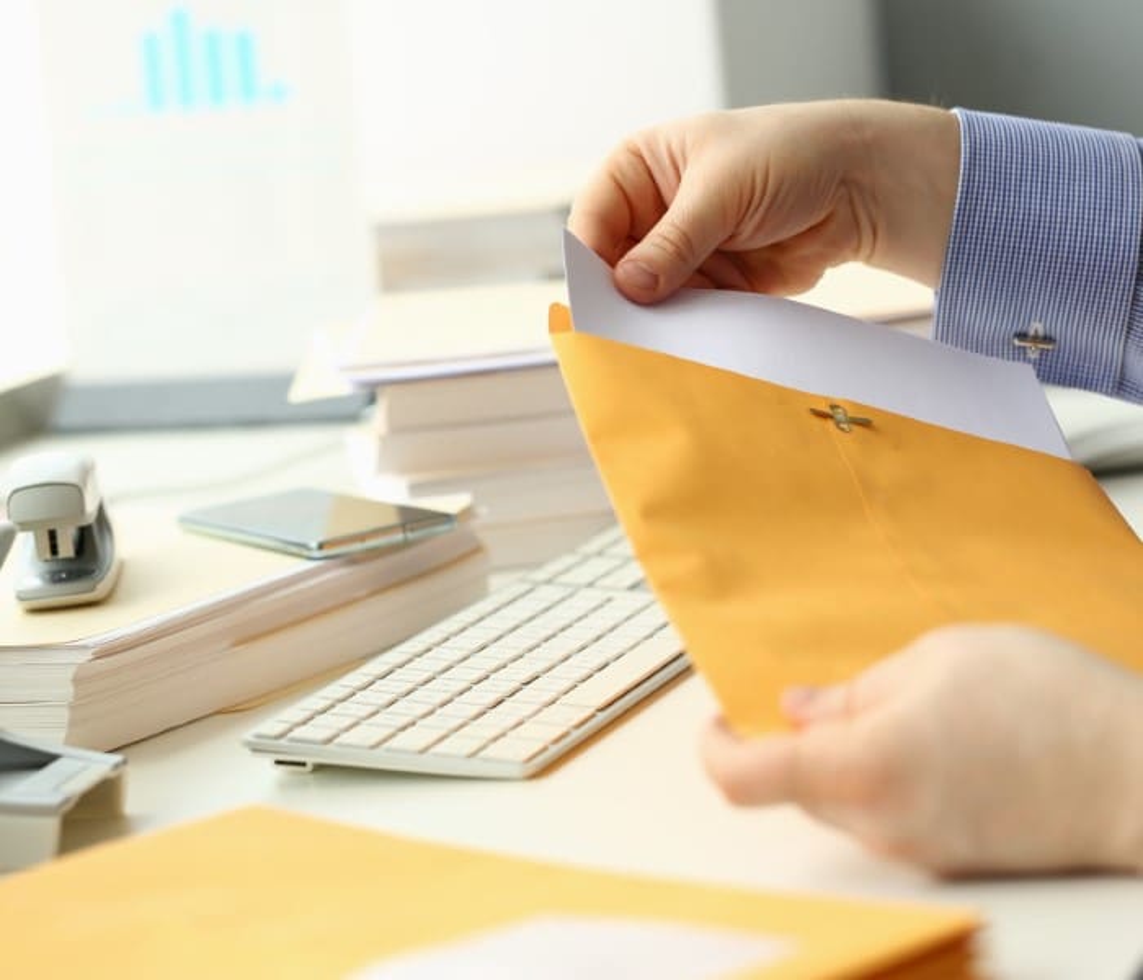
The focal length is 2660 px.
Identify the one closer to the camera: the yellow manila envelope at pixel <833, 489> or the smartphone at pixel <315, 521>.
(A) the yellow manila envelope
(B) the smartphone
Answer:
A
Range to the keyboard key at pixel <621, 675>?
(A) 55 cm
(B) 111 cm
(C) 27 cm
Answer:
B
Let me know the depth of the pile of documents at pixel <475, 417>.
(A) 259 cm
(B) 142 cm
(C) 78 cm
Answer:
B
